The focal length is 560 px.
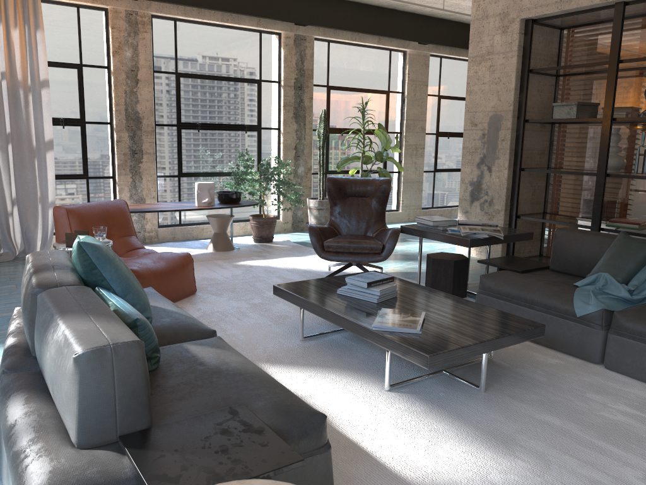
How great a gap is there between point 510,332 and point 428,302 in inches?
24.5

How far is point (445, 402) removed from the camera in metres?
2.82

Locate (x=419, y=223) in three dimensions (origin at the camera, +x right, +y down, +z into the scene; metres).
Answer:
(0.85, -0.16, 4.93)

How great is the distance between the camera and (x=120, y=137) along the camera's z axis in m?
6.51

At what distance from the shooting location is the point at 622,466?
2305 mm

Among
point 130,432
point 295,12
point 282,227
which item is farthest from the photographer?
point 282,227

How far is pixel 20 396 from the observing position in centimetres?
200

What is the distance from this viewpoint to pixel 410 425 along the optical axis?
2.60 m

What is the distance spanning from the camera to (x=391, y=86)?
873 centimetres

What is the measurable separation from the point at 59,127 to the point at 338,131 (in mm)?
3802

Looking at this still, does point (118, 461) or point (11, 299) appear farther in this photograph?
point (11, 299)

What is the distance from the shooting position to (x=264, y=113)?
24.9 ft

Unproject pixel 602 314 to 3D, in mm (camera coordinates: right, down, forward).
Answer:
(1667, 430, 3334)

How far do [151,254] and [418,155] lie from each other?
5.72 m

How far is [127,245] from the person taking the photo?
182 inches

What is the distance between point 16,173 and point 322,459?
16.8 ft

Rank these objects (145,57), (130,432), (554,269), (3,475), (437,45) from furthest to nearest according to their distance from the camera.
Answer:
(437,45)
(145,57)
(554,269)
(3,475)
(130,432)

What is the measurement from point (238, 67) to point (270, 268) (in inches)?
120

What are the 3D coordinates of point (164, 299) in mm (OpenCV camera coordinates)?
(-923, 330, 3268)

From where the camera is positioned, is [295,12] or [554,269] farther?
[295,12]

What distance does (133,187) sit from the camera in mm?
6686

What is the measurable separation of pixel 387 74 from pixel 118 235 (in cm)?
547

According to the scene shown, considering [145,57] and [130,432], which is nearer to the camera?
[130,432]
